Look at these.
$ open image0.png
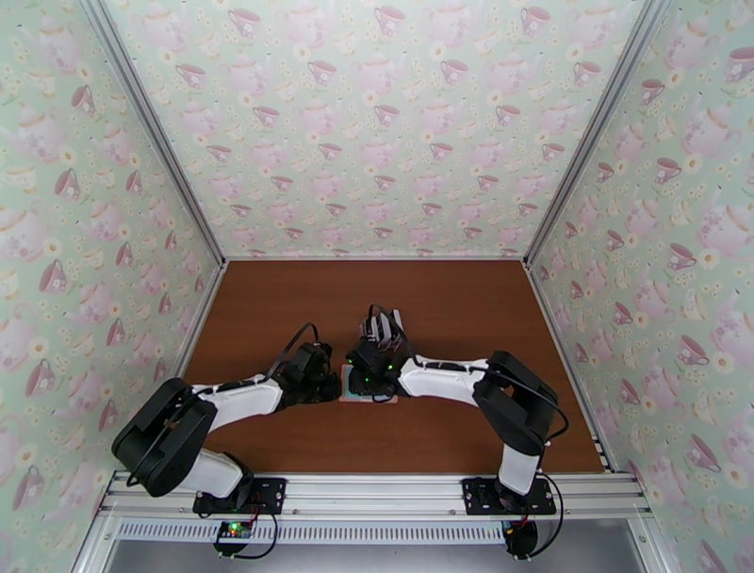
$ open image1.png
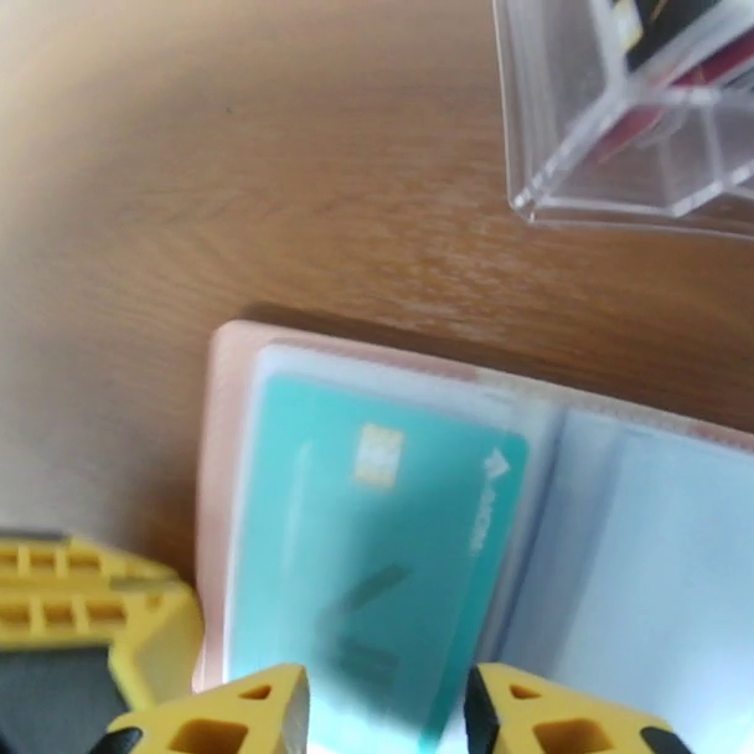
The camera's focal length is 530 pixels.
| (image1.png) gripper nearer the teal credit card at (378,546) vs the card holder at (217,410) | the teal credit card |
